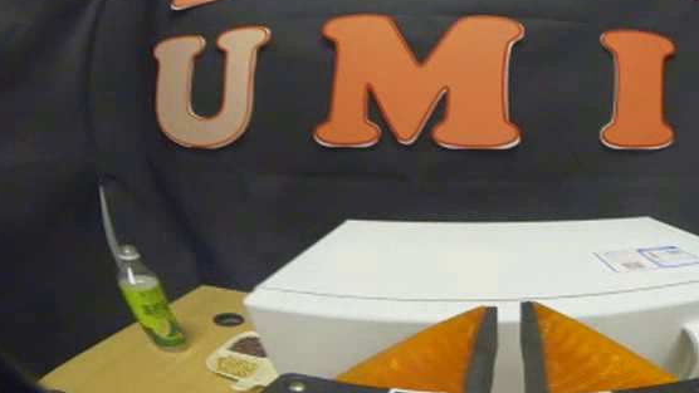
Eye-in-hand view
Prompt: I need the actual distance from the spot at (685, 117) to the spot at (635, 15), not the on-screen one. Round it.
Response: 29 cm

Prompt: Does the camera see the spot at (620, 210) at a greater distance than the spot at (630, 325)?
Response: yes

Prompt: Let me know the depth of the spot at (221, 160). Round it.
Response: 87 cm

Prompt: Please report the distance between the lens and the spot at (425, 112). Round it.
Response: 74 cm

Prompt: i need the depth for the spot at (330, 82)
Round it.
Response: 78 cm

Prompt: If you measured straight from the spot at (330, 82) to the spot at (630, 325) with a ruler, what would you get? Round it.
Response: 71 cm

